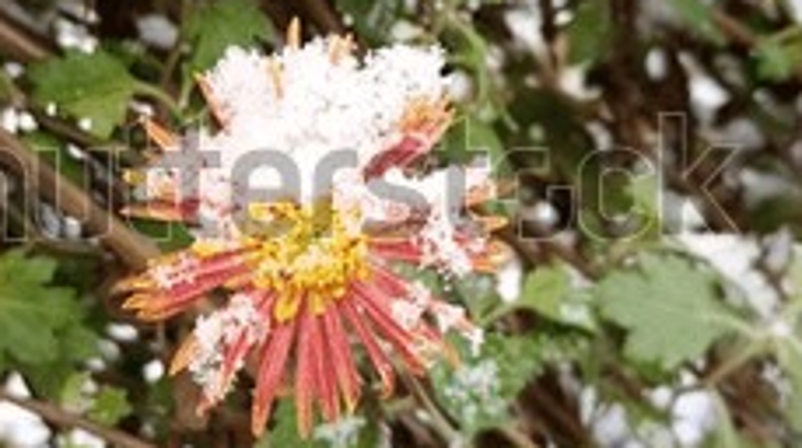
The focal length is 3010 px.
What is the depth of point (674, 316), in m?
0.490
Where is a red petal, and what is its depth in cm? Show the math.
Pixel: (271, 372)
Edge pixels: (257, 435), (285, 323)
Size in pixels = sqrt((285 - 257)^2 + (435 - 323)^2) = 115 px
Actual size: about 1.5 cm
Depth = focal length * actual size / size in pixels = 3010 * 1.5 / 115 = 39.3 cm
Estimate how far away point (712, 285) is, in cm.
50.6
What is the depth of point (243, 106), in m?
0.395
